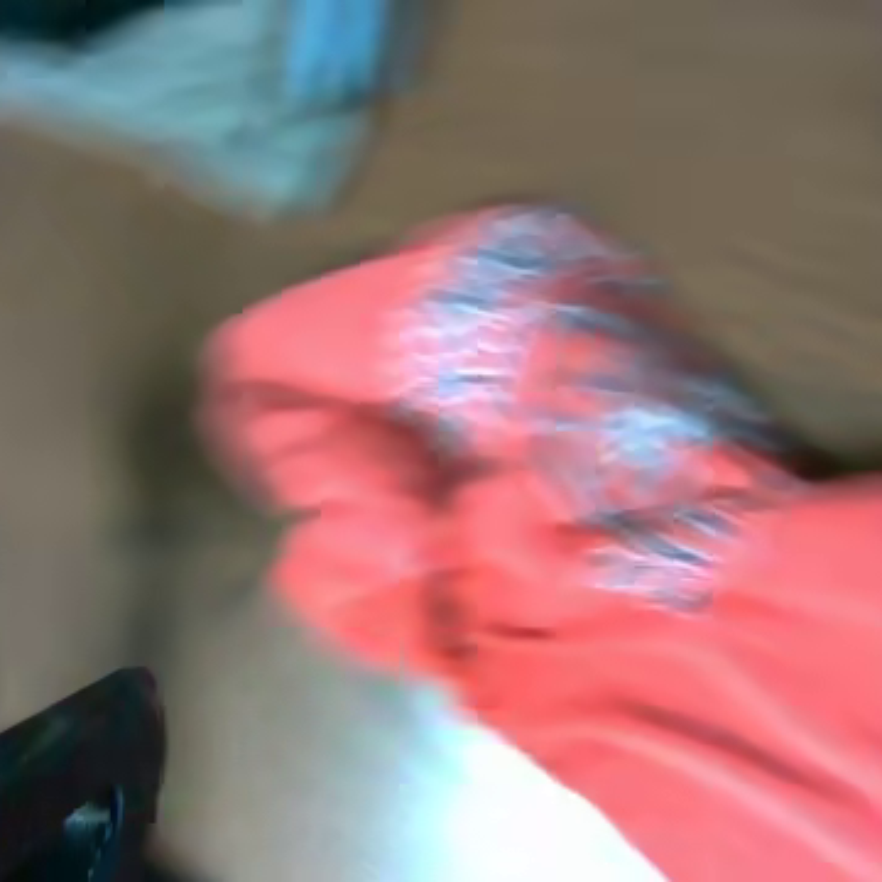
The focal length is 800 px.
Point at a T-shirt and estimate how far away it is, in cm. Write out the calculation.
Location: (755, 711)
Edges: (536, 762), (788, 439)
Size in the image = sqrt((788 - 536)**2 + (762 - 439)**2) = 410 px
Actual size ~ 20.1 cm
Depth = focal length * actual size / size in the image = 800 * 20.1 / 410 = 39.2 cm
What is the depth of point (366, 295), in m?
0.444
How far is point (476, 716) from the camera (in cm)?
40.8
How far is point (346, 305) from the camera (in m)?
0.447
